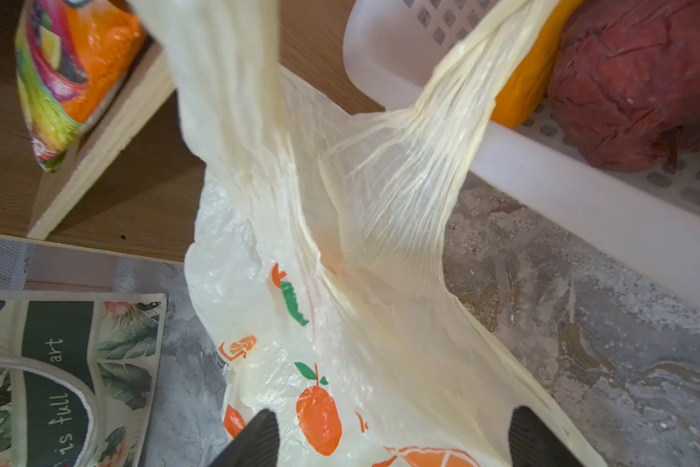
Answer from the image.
(1) When adding a border on one side to centre the basket located at (685, 241), which side is left without a border, left or right? Format: JSON
Solution: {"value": "left"}
(2) In which direction, left or right, would the basket located at (685, 241) travel across the frame if it were brought toward the middle? Format: JSON
Solution: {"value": "left"}
